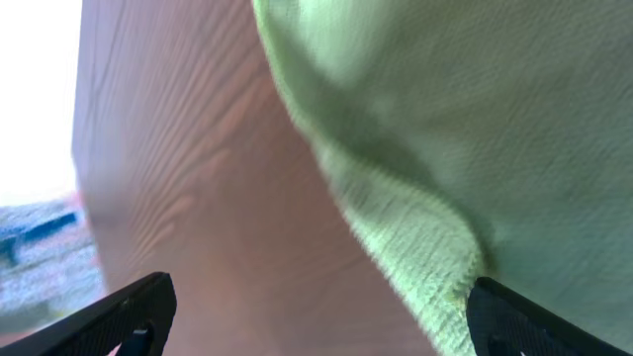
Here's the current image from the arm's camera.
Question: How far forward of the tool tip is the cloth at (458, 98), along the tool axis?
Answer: 3.5 centimetres

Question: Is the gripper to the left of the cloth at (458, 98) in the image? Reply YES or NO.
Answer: YES

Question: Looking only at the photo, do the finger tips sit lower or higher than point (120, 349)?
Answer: higher

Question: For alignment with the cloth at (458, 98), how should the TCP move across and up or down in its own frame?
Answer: right: 4.6 centimetres; up: 5.0 centimetres

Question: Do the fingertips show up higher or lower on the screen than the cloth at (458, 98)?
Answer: lower

